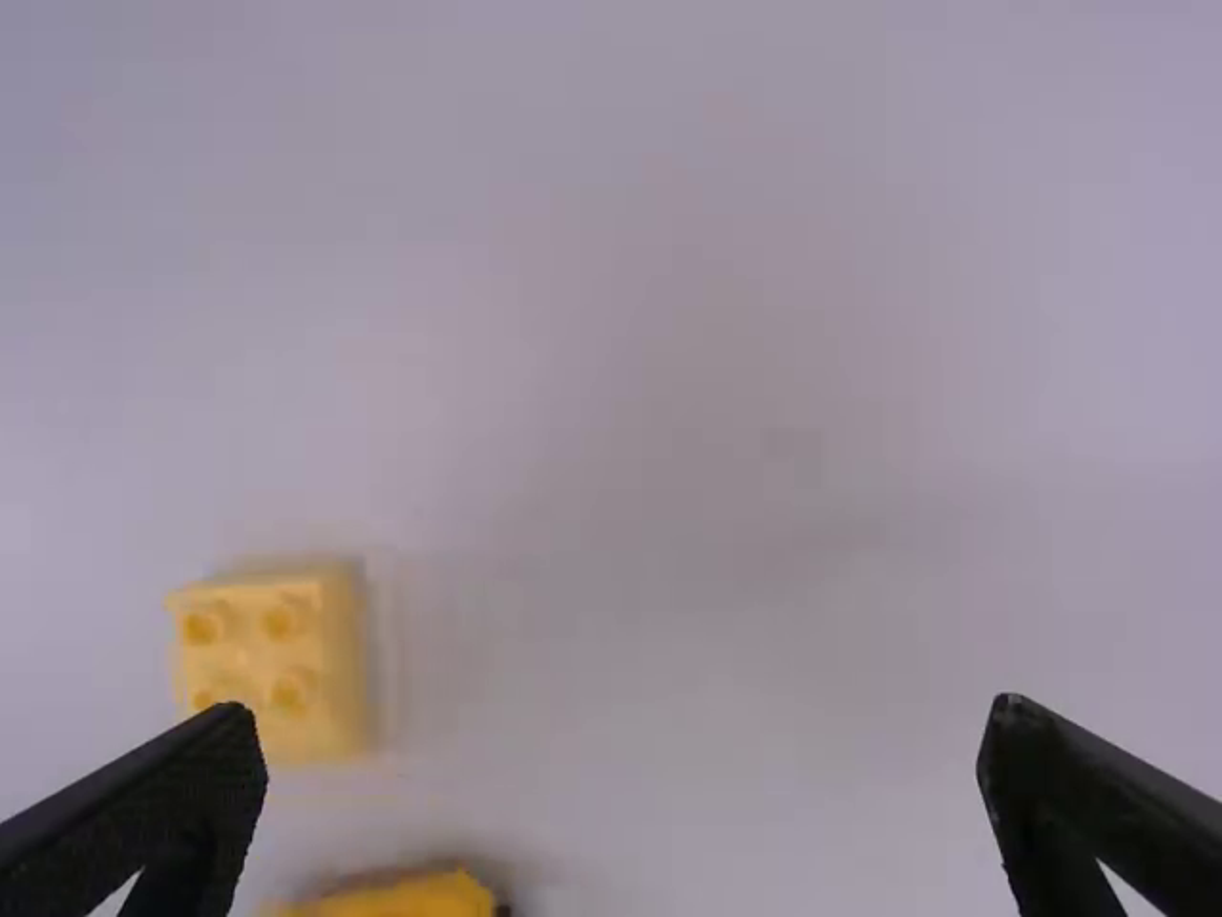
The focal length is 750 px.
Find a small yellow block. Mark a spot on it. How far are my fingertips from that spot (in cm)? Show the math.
Where the fingertips would meet: pixel (618, 742), depth ~ 9.5 cm
Small yellow block: pixel (270, 640), depth ~ 15.7 cm
Forward = object depth - fingertip depth = 15.7 - 9.5 = 6.2 cm
Right of the fingertips ~ -7.3 cm
Down from the fingertips ~ 0.2 cm
Distance = sqrt(forward**2 + right**2 + down**2) = sqrt(6.2**2 + (-7.3)**2 + 0.2**2) = 9.6 cm
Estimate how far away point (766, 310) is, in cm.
17.2
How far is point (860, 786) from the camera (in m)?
0.182
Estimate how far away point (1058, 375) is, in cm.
17.5
